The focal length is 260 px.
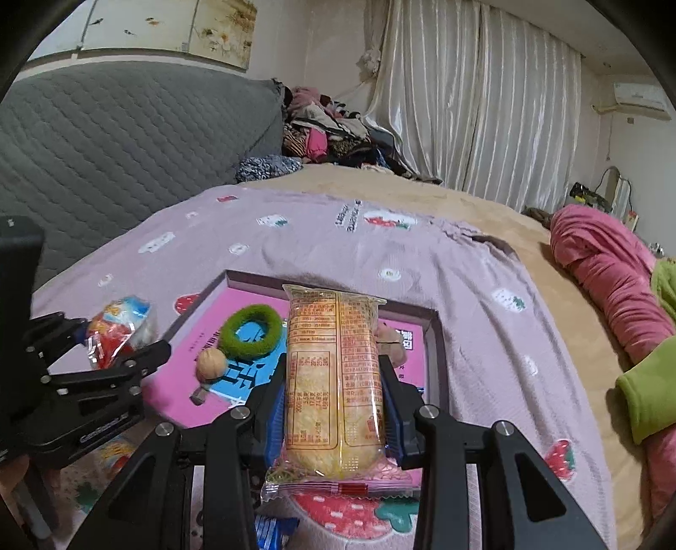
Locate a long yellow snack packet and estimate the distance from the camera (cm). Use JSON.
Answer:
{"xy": [333, 380], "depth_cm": 9.5}

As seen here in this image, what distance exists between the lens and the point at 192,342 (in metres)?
0.275

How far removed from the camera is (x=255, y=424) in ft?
0.237

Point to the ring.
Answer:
(251, 330)

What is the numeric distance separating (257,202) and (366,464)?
0.710 meters

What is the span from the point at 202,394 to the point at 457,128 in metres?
2.611

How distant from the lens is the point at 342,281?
38.6 centimetres

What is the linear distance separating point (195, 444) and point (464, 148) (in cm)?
264.7

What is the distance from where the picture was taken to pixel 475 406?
22.9 centimetres

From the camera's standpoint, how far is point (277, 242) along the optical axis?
1.554ft

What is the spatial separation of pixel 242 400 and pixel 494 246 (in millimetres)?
641

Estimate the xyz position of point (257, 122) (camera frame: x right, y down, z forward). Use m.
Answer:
(-0.408, -0.915, 1.101)

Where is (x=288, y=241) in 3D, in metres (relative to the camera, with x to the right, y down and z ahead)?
(-0.089, -0.104, 0.482)

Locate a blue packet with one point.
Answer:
(270, 533)

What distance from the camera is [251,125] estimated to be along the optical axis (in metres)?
1.058

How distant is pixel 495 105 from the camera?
5.167 feet

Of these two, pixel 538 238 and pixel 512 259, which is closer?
pixel 512 259

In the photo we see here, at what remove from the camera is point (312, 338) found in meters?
0.107

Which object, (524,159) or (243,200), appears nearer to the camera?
(243,200)

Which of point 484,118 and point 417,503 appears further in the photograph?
point 484,118
